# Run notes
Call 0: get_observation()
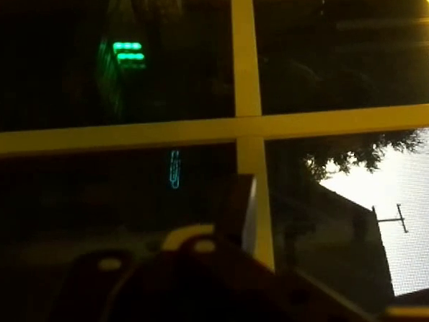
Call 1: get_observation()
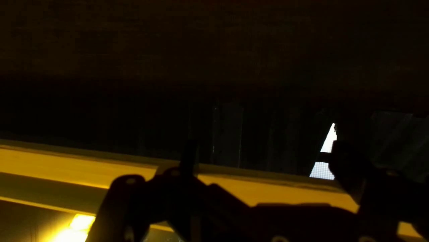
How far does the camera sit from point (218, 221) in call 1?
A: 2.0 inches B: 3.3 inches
B
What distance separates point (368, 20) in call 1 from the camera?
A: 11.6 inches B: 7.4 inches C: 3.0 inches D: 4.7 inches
B
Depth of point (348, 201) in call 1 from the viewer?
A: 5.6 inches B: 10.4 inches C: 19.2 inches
A
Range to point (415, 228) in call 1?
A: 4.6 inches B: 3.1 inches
A
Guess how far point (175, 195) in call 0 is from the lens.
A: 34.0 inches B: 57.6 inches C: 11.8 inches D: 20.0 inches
C
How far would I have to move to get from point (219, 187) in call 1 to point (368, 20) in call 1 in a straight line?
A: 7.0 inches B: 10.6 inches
A
